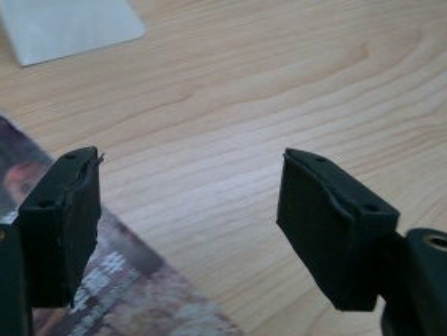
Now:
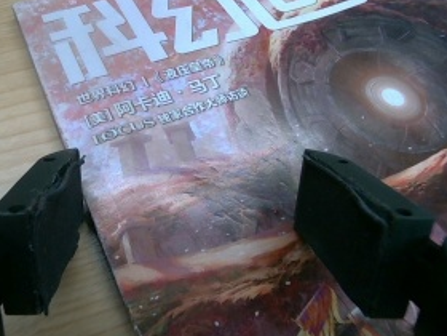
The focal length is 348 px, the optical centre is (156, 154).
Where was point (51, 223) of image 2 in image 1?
on the gripper
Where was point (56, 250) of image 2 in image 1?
on the gripper
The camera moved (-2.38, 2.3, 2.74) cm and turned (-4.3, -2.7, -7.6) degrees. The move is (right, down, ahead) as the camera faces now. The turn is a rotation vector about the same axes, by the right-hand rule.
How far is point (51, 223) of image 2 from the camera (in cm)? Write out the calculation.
In image 1: it moves with the camera, so can't triangulate
Depth by eye ≈ 7.2 cm
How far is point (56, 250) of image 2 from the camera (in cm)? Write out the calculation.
In image 1: it moves with the camera, so can't triangulate
Depth by eye ≈ 7.5 cm
